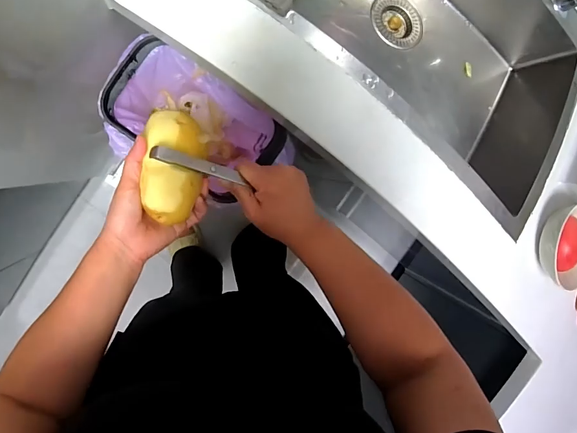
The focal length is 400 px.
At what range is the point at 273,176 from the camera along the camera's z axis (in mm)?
402

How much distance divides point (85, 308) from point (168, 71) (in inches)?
15.92

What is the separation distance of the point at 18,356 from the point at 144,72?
444 millimetres

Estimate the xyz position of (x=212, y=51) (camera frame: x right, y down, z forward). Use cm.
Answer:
(-8.0, -18.7, 41.9)

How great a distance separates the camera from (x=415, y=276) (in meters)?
1.223

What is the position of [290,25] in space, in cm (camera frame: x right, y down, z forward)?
(1.1, -22.3, 43.4)

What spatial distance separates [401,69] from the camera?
69.5 centimetres

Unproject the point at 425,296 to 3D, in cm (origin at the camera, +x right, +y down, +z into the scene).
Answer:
(44.2, 24.7, 118.7)

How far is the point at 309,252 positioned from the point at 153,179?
0.555ft

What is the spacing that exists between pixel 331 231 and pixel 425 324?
136 mm

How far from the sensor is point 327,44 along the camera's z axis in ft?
1.473

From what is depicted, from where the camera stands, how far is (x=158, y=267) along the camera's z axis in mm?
1192

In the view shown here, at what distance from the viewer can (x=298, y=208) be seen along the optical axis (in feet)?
1.331

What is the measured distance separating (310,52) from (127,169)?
0.249 metres

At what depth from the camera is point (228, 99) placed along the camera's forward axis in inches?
22.24

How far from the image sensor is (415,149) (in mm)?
472

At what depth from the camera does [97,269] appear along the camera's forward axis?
33.4 cm
